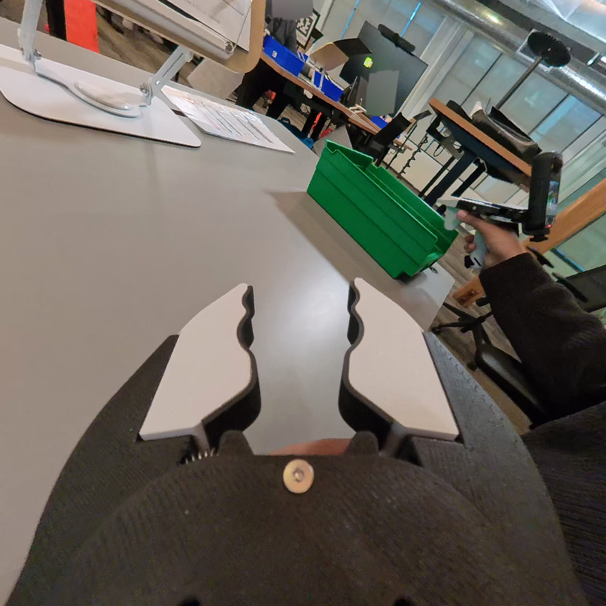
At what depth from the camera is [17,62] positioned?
317 mm

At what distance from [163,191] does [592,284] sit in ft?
8.11

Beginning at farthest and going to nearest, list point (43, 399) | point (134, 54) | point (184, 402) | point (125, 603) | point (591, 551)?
point (134, 54) > point (591, 551) > point (43, 399) > point (184, 402) > point (125, 603)

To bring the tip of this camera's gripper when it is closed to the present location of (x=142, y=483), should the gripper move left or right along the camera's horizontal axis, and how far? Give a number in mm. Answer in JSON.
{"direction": "left", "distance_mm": 32}

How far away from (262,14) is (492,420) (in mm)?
540

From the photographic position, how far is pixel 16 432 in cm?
12.4

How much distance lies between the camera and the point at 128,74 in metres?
0.48

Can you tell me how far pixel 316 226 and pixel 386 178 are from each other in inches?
11.51

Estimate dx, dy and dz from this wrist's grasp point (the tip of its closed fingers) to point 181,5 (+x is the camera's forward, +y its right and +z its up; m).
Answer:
(0.136, -0.133, 0.319)

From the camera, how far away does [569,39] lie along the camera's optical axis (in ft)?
11.70

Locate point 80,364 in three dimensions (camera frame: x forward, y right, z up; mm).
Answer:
(155, -135, -37)

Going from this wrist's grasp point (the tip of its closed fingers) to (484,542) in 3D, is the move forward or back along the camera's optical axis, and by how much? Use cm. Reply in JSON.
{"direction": "back", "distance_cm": 10.3}

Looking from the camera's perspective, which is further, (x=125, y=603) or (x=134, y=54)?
(x=134, y=54)

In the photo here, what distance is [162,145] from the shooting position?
37.1 cm

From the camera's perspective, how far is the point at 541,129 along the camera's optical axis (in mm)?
4865

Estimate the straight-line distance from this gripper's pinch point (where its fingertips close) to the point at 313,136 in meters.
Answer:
3.70

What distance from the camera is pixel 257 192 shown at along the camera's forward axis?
16.87 inches

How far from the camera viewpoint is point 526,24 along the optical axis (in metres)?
3.87

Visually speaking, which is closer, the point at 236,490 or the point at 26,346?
the point at 236,490

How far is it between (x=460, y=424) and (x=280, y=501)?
4.6 centimetres

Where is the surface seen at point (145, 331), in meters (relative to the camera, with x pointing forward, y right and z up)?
(0.187, -0.116, -0.021)

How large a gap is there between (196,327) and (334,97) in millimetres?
3224

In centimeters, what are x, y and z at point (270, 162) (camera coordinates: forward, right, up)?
(55.6, -7.1, 30.8)

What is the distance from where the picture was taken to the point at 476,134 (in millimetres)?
1405

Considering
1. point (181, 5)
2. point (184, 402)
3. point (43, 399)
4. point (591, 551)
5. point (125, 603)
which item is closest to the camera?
point (125, 603)

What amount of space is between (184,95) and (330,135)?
9.934 feet
